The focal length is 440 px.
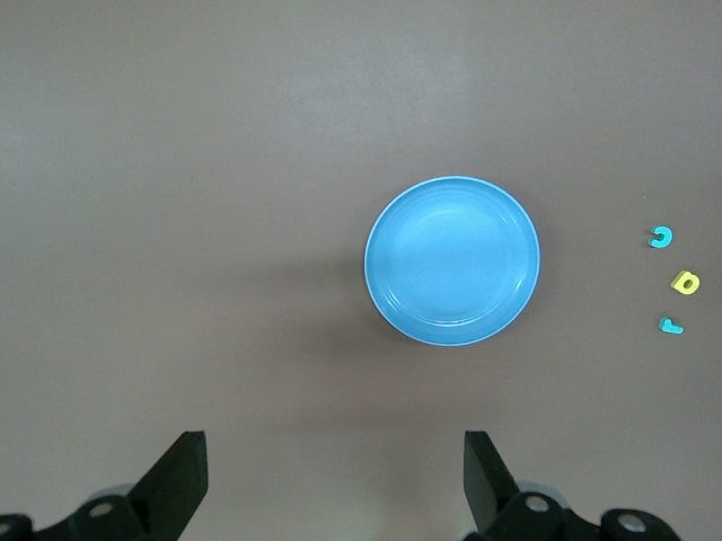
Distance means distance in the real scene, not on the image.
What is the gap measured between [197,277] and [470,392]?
1.217 ft

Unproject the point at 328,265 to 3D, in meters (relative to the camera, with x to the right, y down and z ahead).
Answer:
(-0.043, -0.012, 0.524)

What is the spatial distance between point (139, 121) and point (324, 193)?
0.733 ft

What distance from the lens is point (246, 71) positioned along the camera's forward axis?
47.4cm

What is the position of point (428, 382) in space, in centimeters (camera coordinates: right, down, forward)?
(8.1, 13.7, 55.6)

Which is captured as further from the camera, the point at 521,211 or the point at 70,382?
the point at 70,382

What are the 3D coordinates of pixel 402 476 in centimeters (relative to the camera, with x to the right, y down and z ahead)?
(5.1, 27.3, 59.2)

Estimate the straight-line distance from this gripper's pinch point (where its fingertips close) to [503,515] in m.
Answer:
0.076

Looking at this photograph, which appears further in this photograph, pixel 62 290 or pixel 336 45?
pixel 62 290

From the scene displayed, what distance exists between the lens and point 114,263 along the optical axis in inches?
20.96

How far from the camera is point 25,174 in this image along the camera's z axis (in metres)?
0.509

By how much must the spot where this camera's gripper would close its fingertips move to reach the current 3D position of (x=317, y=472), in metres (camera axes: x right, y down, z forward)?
(-0.054, 0.208, 0.431)

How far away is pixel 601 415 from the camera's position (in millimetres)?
559

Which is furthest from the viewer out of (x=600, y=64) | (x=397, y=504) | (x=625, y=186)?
(x=397, y=504)

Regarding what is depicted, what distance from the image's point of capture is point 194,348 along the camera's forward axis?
557mm

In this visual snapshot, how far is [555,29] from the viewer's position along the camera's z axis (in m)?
0.452

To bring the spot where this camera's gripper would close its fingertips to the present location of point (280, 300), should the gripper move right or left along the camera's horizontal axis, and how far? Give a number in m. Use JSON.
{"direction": "left", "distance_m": 0.093}

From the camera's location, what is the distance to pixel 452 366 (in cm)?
55.0

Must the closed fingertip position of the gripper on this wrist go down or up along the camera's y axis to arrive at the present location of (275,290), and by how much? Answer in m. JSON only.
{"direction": "up", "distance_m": 0.044}

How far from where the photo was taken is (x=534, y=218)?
19.76 inches

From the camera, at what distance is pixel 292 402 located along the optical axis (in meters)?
0.570

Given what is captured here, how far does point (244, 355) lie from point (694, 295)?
554mm

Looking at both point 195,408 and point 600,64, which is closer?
point 600,64

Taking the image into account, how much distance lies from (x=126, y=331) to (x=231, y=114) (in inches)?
11.97

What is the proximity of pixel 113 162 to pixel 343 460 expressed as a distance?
1.544 ft

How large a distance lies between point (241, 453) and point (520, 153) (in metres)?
0.520

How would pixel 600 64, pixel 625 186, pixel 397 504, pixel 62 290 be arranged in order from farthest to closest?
pixel 397 504
pixel 62 290
pixel 625 186
pixel 600 64
